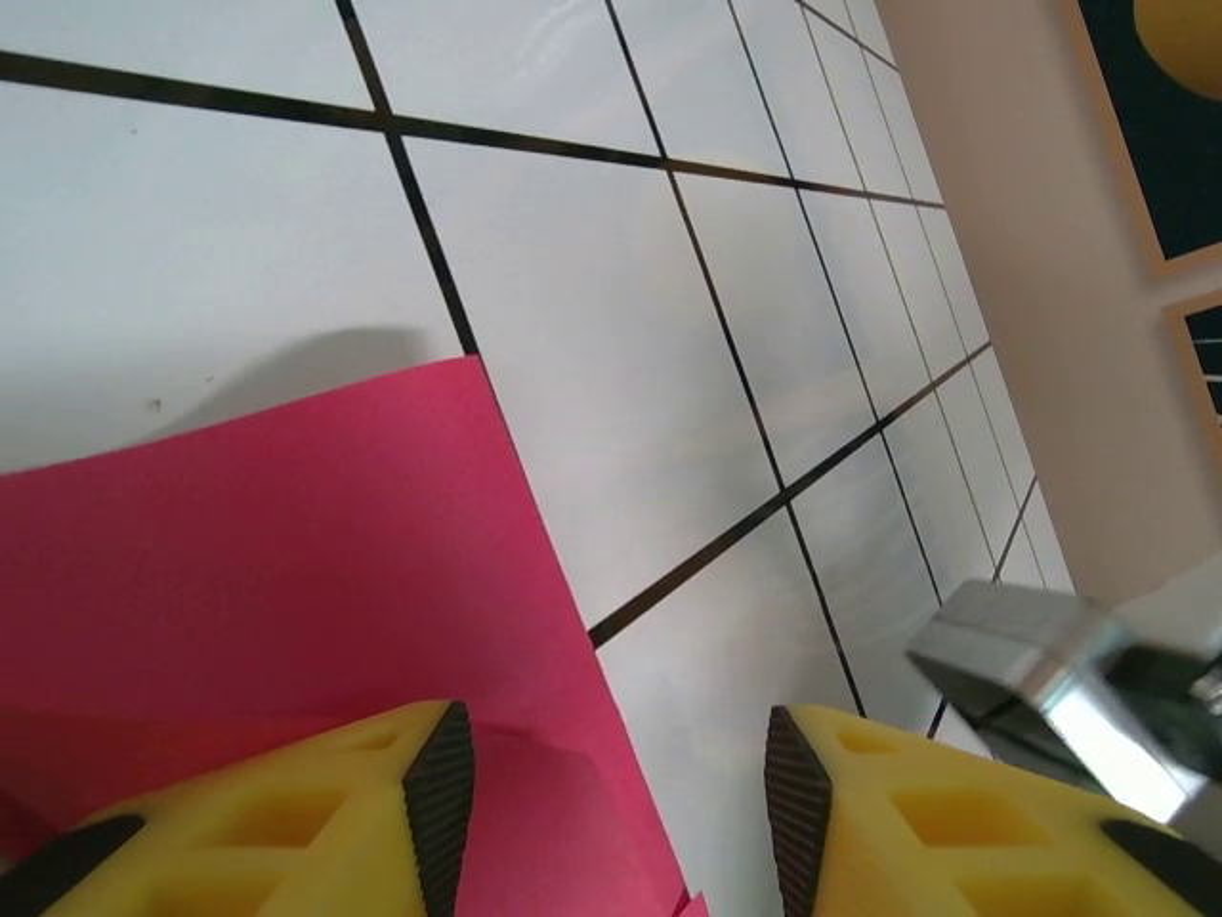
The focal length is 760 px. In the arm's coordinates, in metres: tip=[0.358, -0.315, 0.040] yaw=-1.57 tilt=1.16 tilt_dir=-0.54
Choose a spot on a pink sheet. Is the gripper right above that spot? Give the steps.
Pink sheet: at (329, 558)
Spot straight below the gripper: (469, 750)
Gap right in the picture ≈ -0.027 m
Gap up in the picture ≈ 0.022 m
Picture right, in the arm's axes = (cos(yaw), sin(yaw)) = (cos(-1.57), sin(-1.57)) = (0.001, -1.000)
Picture up, in the arm's axes = (-sin(yaw), cos(yaw)) = (1.000, 0.001)
Move = gap right · picture right + gap up · picture up = -0.027 · (0.001, -1.000) + 0.022 · (1.000, 0.001) = (0.022, 0.027) m
New position = tip + move = (0.358, -0.315) + (0.022, 0.027) = (0.380, -0.288) m
Length of the move = √(0.022² + 0.027²) = 0.035 m
Lined up (within 0.02 m)? 0.035 ≥ 0.02, so no
